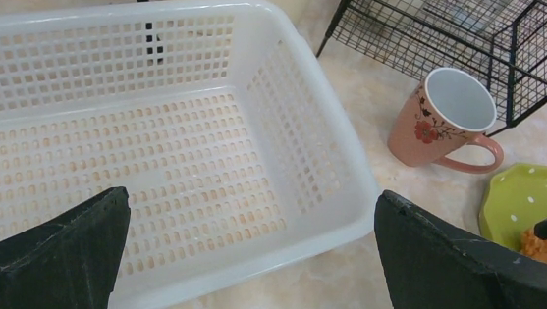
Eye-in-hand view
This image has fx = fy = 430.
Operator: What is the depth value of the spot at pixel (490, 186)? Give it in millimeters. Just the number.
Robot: 504
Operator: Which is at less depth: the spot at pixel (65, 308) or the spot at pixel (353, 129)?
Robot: spot at pixel (65, 308)
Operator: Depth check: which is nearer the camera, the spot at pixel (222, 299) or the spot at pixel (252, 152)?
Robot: spot at pixel (222, 299)
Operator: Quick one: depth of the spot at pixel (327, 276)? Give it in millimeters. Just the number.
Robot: 419
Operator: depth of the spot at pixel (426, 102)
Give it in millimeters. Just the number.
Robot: 432
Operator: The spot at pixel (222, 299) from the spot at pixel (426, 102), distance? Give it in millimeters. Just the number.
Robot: 274
